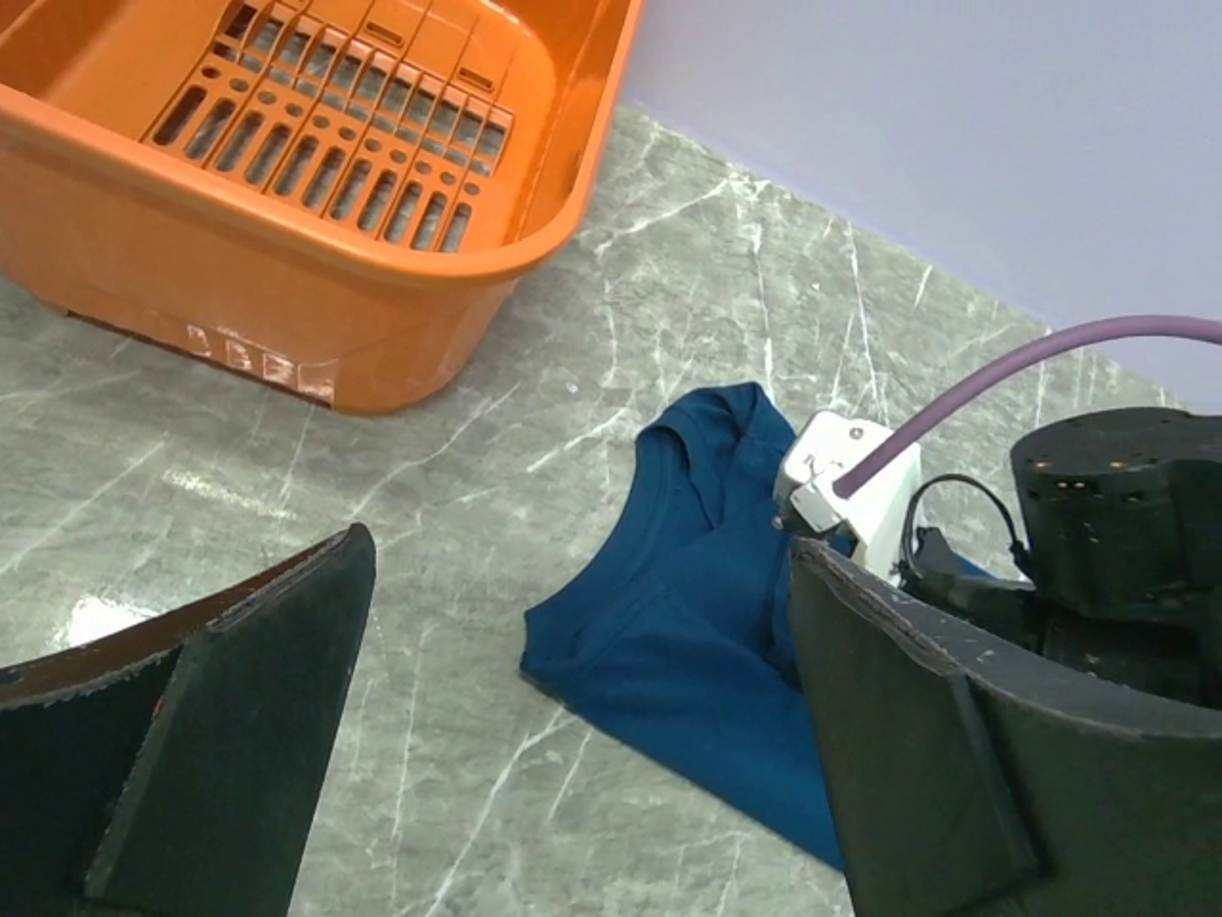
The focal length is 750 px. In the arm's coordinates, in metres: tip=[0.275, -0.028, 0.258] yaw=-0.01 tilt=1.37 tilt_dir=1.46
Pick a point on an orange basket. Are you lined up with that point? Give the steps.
Orange basket: pixel (333, 249)
Going straight down, the gripper lands at: (377, 715)
Gap right in the picture ~ -0.059 m
Gap up in the picture ~ 0.120 m
Picture right, in the arm's axes = (cos(yaw), sin(yaw)) = (cos(-0.01), sin(-0.01)) = (1.000, -0.010)
Picture up, in the arm's axes = (-sin(yaw), cos(yaw)) = (0.010, 1.000)
Move = gap right * picture right + gap up * picture up = -0.059 * (1.000, -0.010) + 0.120 * (0.010, 1.000) = (-0.058, 0.121) m
Goal = tip + move = (0.275, -0.028) + (-0.058, 0.121) = (0.217, 0.093) m
Length of the move = sqrt((-0.058)**2 + 0.121**2) = 0.134 m
Lined up (within 0.02 m)? 0.134 >= 0.02, so no
